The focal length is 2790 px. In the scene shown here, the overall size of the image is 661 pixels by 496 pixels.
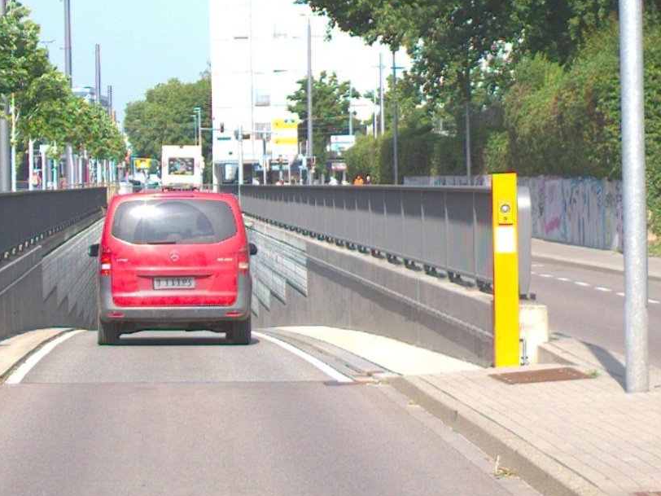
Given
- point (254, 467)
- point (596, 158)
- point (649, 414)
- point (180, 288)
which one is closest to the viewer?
point (254, 467)

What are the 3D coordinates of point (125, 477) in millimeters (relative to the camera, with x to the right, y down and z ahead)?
(-1133, 1260, 15400)

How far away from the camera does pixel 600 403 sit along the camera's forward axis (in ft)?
61.8

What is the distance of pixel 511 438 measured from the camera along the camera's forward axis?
16750mm

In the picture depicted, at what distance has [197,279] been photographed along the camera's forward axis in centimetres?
3273

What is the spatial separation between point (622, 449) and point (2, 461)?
362cm

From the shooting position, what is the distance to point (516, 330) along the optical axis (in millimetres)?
23162

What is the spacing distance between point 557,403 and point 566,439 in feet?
9.30

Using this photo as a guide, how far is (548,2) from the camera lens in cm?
7782

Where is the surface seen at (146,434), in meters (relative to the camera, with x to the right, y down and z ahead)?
(-1.22, 1.22, 18.41)

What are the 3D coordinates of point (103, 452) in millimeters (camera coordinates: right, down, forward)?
(-1376, 1234, 16940)

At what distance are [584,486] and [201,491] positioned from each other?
84.2 inches

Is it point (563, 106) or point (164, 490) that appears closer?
point (164, 490)

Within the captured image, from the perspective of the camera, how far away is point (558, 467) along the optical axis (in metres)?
14.8

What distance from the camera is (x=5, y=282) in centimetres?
3383

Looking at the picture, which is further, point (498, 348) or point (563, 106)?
point (563, 106)

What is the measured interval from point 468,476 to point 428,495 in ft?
3.86

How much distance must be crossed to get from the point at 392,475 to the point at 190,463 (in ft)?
4.61

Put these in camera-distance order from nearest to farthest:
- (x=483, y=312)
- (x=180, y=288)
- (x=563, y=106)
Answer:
(x=483, y=312) < (x=180, y=288) < (x=563, y=106)

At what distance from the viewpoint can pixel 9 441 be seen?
1775 centimetres

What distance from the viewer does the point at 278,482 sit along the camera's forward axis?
1522cm

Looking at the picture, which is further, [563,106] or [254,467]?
[563,106]

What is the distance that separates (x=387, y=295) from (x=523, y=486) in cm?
2364
